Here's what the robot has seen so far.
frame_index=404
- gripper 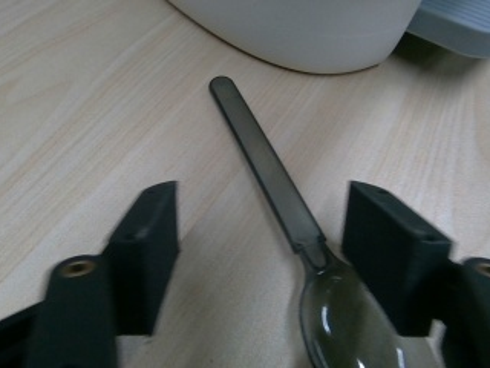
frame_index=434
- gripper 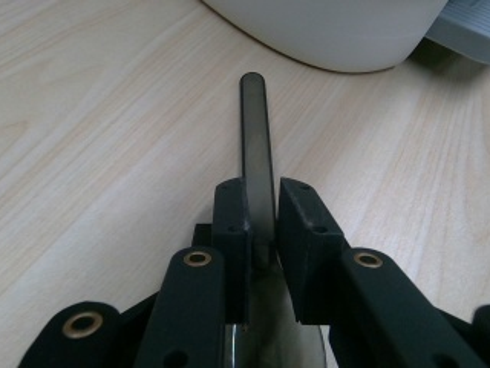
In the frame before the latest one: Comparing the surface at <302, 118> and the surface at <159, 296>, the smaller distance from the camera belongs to the surface at <159, 296>.
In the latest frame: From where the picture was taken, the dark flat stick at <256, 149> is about 11.7 cm away.
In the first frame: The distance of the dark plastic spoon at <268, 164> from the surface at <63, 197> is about 7.4 cm.
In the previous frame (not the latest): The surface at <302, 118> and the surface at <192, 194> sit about 5.6 cm from each other.
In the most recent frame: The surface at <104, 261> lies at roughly 10.5 cm from the camera.
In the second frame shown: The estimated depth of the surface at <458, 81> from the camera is 16.5 cm.
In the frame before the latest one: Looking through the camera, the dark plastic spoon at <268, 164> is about 12.0 cm away.
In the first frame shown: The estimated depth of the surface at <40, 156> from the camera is 12.4 cm.
